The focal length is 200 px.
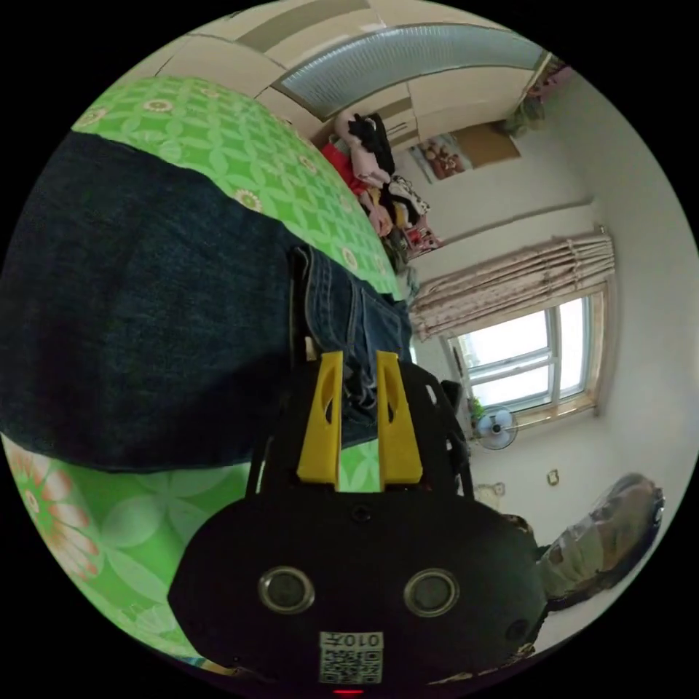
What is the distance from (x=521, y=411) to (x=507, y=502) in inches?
51.51

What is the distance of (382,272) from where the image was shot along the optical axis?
2.141ft

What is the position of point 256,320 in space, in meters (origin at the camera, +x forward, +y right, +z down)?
(0.191, -0.095, -0.037)

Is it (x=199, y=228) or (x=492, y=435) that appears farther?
(x=492, y=435)

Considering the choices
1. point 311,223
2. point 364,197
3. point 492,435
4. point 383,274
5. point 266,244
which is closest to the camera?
point 266,244

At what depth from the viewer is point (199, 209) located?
0.458 feet

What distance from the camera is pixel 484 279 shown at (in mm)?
1534

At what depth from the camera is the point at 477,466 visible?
2154 millimetres

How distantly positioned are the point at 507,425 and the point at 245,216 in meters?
2.658

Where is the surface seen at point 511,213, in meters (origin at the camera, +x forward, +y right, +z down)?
(1.270, 1.510, -1.347)

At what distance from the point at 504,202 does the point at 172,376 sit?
95.52 inches

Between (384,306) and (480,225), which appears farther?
(480,225)

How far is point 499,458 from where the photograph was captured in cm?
207.7

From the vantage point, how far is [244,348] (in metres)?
0.173

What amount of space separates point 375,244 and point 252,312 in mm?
653

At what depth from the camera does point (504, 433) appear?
181.0 cm

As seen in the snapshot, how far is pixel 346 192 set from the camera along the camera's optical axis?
61.0cm

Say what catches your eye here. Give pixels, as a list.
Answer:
- green flowered bedspread (241, 160)
- blue jeans (145, 313)
